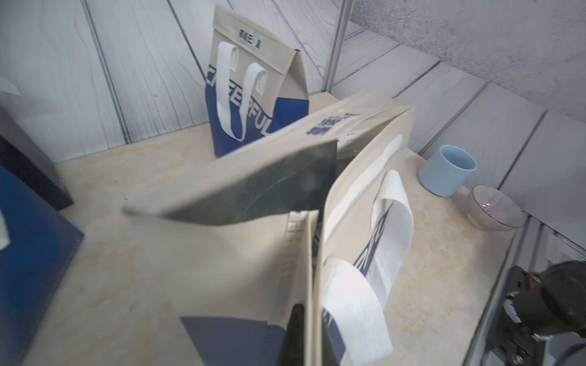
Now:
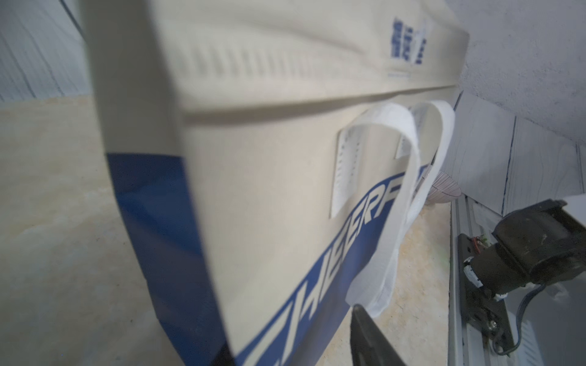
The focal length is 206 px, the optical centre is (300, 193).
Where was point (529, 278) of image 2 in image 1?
[568, 326]
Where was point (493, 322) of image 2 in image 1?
[519, 357]
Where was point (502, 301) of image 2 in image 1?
[542, 342]
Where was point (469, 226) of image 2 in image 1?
[533, 259]
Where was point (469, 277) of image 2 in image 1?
[507, 311]
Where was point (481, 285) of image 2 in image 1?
[519, 321]
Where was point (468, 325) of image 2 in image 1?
[491, 352]
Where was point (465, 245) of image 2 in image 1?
[516, 279]
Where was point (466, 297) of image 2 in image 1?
[496, 328]
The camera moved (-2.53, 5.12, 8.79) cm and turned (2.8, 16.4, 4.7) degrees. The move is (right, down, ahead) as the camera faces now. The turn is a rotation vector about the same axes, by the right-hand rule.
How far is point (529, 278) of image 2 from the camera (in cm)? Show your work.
Match in image 1: (568, 326)
Lens distortion: small, but non-square pixels can throw off triangulation
Depth: about 28.7 cm
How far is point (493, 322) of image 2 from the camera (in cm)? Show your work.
Match in image 1: (519, 357)
Lens distortion: small, but non-square pixels can throw off triangulation
Depth: about 29.9 cm
